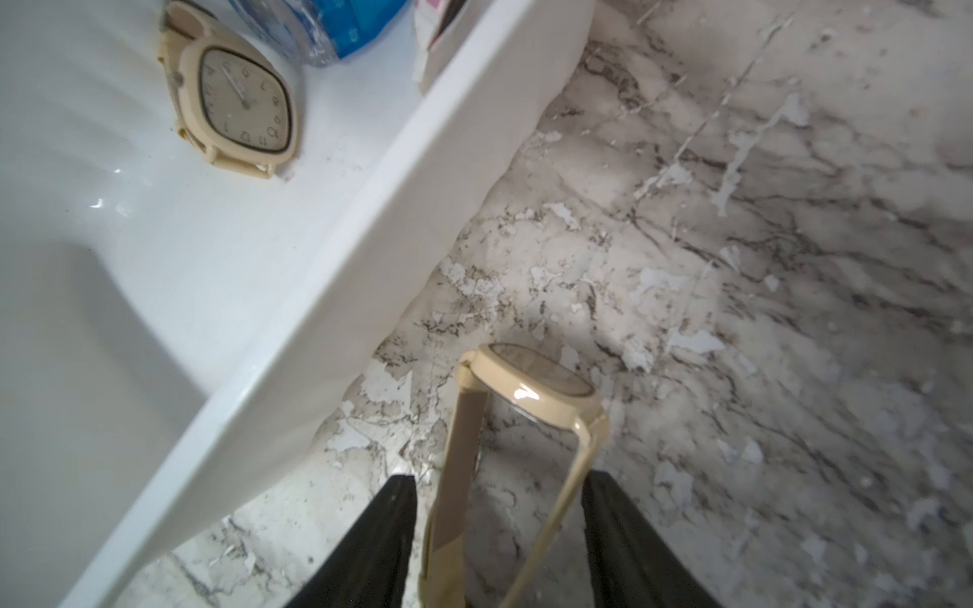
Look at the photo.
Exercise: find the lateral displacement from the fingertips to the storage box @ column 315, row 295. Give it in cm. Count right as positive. -2.9
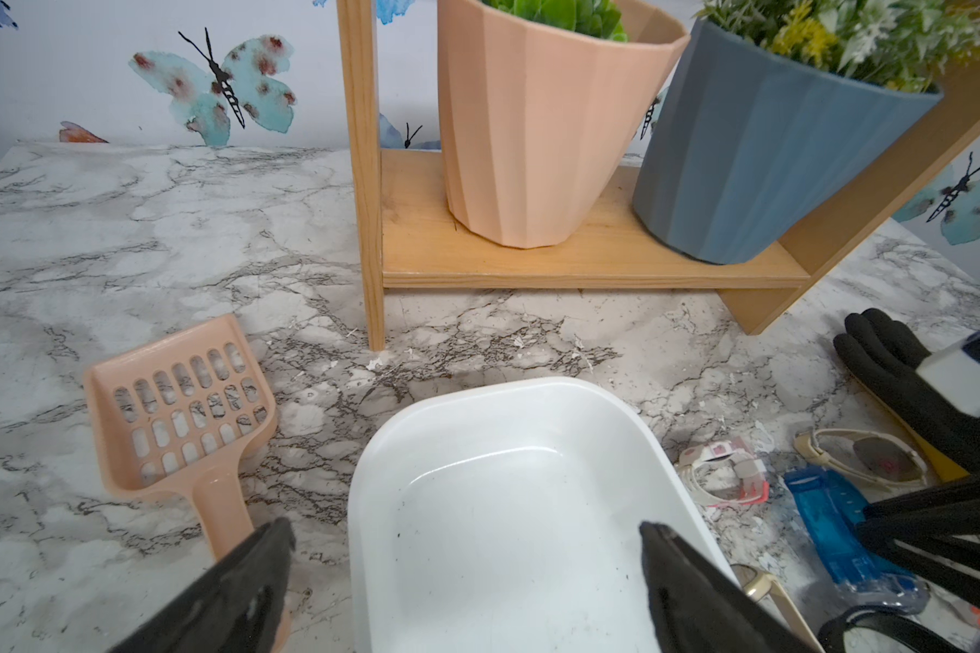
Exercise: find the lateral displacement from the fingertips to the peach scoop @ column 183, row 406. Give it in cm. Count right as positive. -18.3
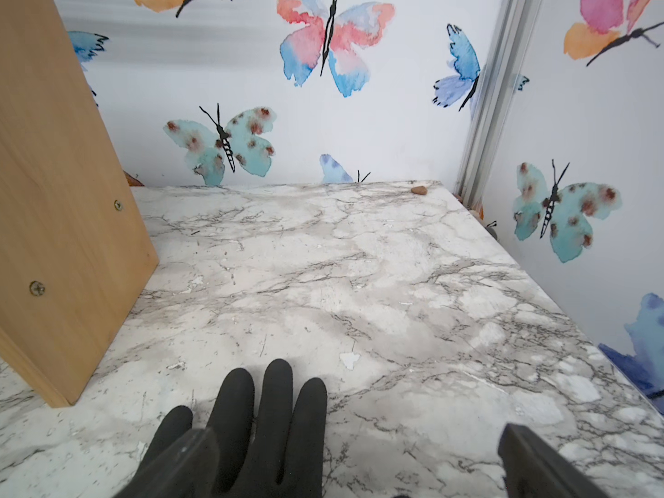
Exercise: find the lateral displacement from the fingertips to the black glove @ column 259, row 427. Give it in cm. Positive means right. -5.0
